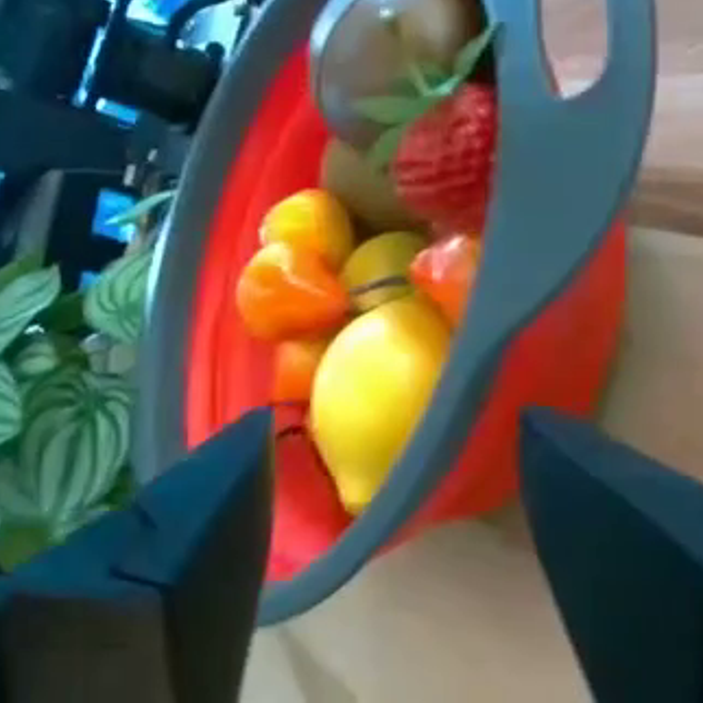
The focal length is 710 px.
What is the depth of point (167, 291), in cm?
29.2
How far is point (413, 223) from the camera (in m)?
0.23
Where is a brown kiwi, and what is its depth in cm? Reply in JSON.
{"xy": [402, 16], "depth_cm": 17.0}
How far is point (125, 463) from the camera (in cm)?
32.3
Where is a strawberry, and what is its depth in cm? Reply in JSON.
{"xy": [437, 147], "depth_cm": 14.4}
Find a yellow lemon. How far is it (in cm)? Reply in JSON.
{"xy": [383, 361], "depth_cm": 16.7}
